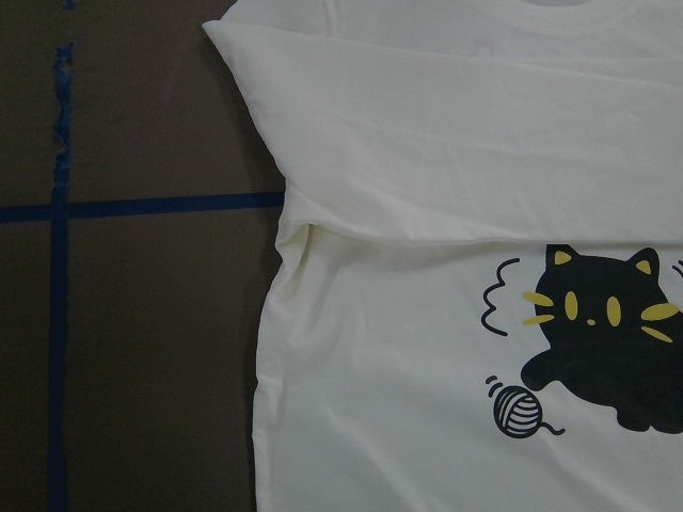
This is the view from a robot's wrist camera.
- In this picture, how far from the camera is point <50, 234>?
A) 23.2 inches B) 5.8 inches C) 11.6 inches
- C
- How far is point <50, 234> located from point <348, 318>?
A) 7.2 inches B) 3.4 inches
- A
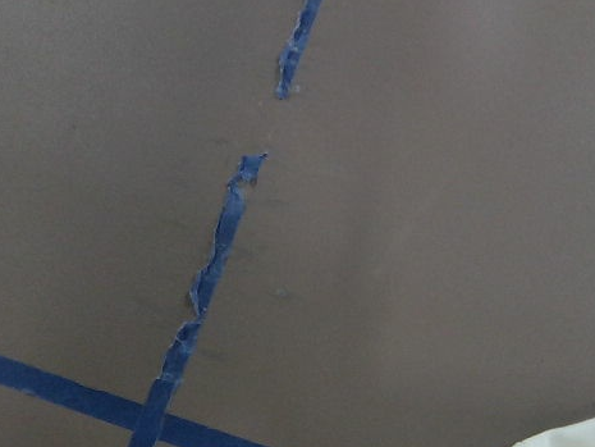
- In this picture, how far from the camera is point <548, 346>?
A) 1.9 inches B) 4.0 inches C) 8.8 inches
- C
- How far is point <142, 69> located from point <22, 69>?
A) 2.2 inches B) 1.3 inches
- A
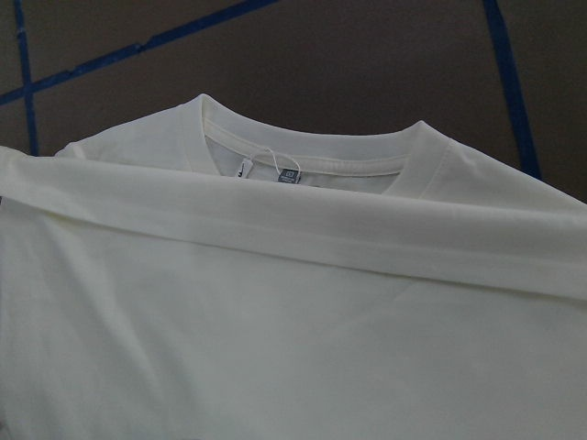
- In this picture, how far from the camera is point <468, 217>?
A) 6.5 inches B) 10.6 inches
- B
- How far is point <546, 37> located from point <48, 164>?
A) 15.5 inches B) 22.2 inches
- A
